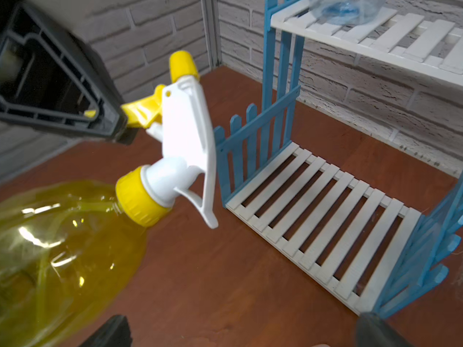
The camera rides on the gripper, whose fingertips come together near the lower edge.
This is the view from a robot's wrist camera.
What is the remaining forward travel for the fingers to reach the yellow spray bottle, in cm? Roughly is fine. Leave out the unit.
3

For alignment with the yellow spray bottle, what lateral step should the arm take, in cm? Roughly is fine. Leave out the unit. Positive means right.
-10

